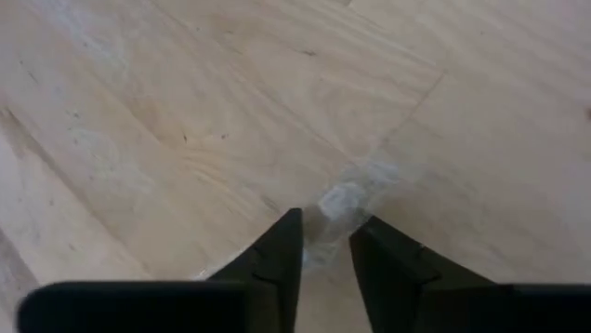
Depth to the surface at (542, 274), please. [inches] The z-distance from the camera to the surface at (542, 274) is 3.7 inches.
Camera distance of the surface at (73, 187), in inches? In this image, the depth of the surface at (73, 187) is roughly 5.9 inches.
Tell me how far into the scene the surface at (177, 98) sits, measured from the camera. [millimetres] Along the camera's viewing axis, the surface at (177, 98) is 137 millimetres out.
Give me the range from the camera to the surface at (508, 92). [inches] The surface at (508, 92) appears at a camera distance of 3.9 inches.
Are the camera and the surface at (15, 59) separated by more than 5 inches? Yes.
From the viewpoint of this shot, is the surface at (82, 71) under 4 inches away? No.
